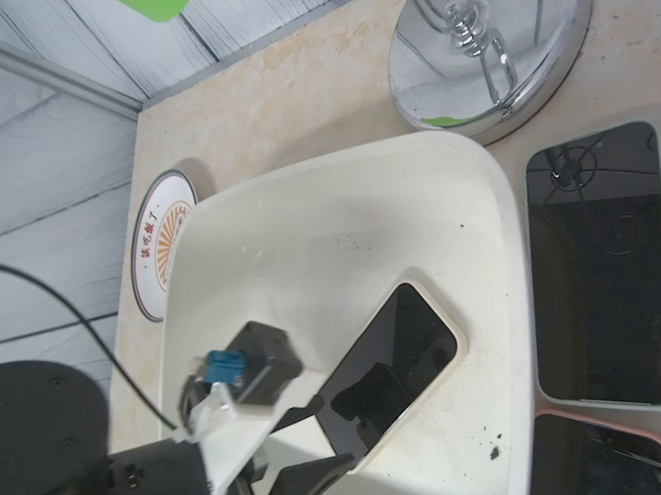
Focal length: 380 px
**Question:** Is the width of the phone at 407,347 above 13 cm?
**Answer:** nope

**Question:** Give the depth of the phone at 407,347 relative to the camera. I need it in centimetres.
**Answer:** Maybe 27.6 cm.

